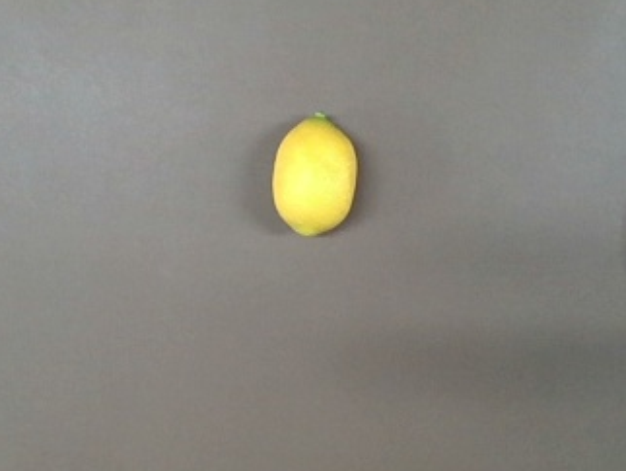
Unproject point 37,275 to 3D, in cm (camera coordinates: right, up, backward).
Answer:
(-22.7, -3.3, -60.8)

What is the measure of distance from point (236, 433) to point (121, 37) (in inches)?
13.24

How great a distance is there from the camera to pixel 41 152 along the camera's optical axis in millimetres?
599

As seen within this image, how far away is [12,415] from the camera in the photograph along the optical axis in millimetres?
618

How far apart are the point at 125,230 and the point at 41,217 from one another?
2.75 inches

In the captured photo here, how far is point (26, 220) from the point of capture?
23.77 inches

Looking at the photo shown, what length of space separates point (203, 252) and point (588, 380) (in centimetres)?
33.2

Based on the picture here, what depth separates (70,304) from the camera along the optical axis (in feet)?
2.005

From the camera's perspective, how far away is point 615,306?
2.058 feet

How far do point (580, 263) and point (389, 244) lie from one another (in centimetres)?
15.5

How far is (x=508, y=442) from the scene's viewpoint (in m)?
0.634

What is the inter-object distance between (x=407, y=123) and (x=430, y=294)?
140 millimetres

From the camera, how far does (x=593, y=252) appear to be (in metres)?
0.623

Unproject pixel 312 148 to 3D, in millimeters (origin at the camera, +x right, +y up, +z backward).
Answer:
(-2, 63, -554)

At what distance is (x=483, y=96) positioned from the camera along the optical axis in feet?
1.997

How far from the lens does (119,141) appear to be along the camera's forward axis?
60.1cm

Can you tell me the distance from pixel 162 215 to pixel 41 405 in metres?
0.191

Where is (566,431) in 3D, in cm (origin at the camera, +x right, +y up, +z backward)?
(20.8, -16.1, -63.5)
